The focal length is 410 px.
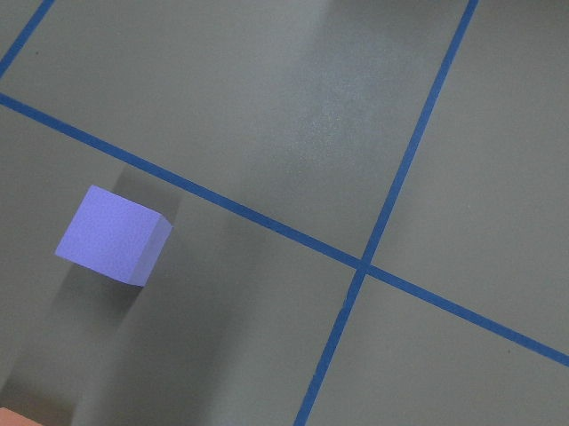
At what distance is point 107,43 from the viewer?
412 millimetres

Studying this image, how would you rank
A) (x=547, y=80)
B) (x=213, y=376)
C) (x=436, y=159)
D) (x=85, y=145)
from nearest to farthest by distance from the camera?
1. (x=213, y=376)
2. (x=85, y=145)
3. (x=436, y=159)
4. (x=547, y=80)

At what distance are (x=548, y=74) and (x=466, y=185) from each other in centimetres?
17.2

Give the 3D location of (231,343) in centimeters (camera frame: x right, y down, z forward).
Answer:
(-4.8, 12.0, 37.2)

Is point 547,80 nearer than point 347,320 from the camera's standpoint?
No

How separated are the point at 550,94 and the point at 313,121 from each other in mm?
273

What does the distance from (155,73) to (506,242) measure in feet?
1.299

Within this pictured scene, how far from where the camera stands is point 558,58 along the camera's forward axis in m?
0.467

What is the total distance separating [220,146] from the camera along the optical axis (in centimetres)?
40.5

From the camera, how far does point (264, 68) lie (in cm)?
42.6

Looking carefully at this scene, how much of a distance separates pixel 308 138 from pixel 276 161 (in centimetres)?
4.2

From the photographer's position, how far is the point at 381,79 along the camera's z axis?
438mm

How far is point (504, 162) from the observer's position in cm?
43.5

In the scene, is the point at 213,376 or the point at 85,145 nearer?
the point at 213,376

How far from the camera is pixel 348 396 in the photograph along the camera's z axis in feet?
1.230

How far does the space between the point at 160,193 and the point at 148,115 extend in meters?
0.080

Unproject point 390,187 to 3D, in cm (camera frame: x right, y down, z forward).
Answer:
(10.8, -2.4, 41.7)

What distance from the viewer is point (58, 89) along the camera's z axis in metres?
0.398

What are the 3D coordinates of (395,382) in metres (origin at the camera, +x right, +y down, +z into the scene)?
(0.103, 0.160, 0.381)

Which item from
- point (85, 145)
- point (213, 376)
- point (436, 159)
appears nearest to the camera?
point (213, 376)

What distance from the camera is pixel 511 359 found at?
15.64 inches

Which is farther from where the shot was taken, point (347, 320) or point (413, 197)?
point (413, 197)

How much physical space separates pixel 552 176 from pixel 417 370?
0.833 feet
